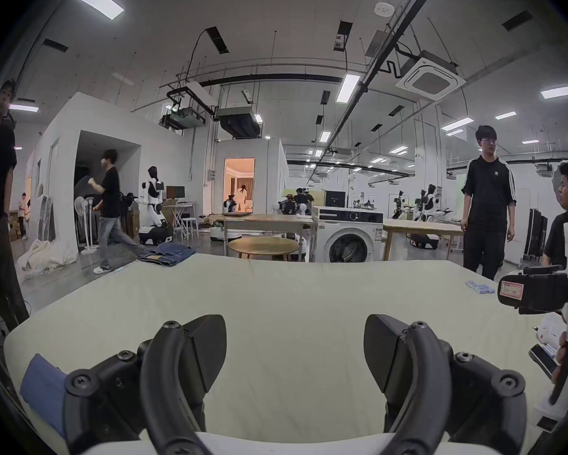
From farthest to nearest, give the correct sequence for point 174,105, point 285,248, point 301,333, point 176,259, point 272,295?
point 174,105
point 285,248
point 176,259
point 272,295
point 301,333

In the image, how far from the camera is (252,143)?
6120 mm

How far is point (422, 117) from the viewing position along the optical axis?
480.2 cm

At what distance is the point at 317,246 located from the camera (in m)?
1.507

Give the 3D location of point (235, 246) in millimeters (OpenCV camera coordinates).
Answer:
(-481, 188, 1780)

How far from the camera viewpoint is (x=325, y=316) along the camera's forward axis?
1.588ft

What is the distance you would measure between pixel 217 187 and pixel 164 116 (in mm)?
3159

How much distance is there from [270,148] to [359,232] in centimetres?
557.3

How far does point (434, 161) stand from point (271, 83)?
6.519 m

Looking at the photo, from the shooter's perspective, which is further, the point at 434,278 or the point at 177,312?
the point at 434,278

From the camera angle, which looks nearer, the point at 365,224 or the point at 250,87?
the point at 365,224

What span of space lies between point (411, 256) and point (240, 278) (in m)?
3.707

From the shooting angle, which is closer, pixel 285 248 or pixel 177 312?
pixel 177 312

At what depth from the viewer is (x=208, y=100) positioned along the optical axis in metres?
3.649

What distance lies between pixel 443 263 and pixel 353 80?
3657mm

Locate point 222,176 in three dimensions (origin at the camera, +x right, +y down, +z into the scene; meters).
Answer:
(-2.223, -1.863, 6.316)

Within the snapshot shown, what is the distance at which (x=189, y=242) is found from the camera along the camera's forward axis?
3.555 m

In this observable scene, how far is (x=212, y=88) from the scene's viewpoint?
15.869ft

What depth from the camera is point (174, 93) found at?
3.266 metres

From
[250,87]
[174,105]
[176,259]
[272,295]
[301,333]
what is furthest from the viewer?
[250,87]

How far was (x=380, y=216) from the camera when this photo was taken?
1.445 meters

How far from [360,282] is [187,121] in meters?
6.313

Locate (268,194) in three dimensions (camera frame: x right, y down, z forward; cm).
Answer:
(-53.5, -117.2, 636.7)
